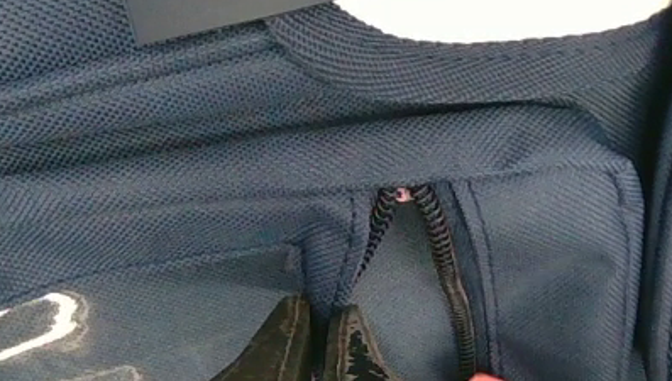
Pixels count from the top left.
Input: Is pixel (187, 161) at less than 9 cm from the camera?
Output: nope
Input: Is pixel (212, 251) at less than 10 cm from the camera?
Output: nope
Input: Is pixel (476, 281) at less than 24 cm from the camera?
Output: yep
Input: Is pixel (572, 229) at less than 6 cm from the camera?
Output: nope
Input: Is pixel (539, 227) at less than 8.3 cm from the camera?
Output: nope
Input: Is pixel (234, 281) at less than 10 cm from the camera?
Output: nope
